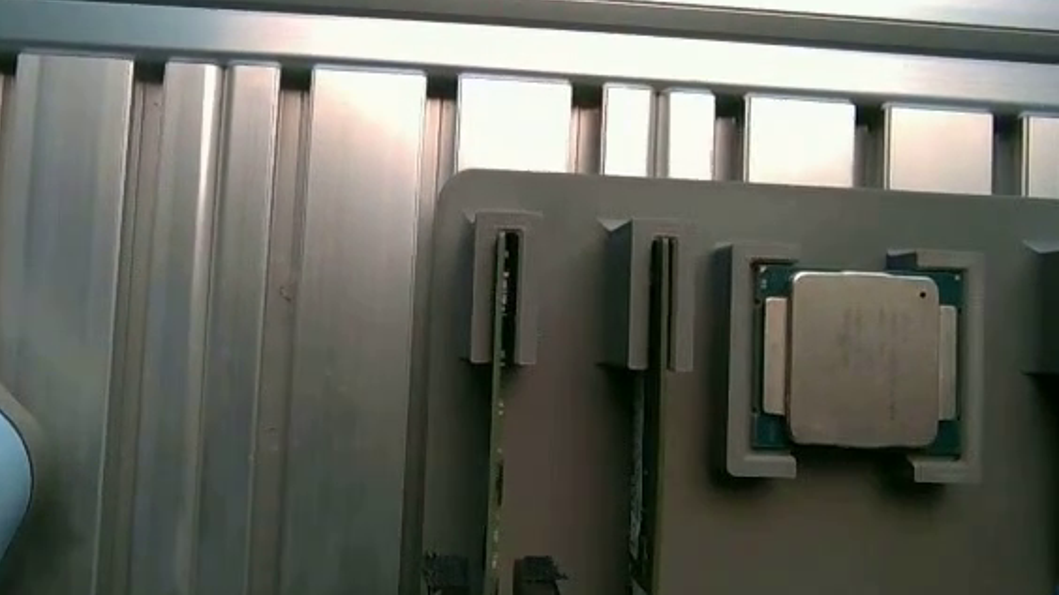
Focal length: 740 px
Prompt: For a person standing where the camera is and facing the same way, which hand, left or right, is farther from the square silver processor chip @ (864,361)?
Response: Left.

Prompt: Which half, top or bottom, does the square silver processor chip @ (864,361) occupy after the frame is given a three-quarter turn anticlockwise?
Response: Bottom.

